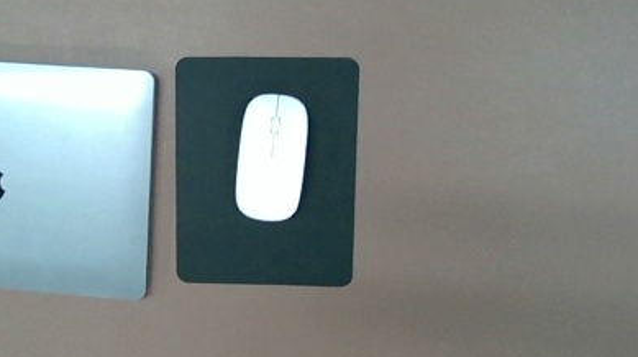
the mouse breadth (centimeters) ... 5.8
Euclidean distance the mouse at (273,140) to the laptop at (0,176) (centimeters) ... 25.2
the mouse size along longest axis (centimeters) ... 11.1
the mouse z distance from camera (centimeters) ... 55.7
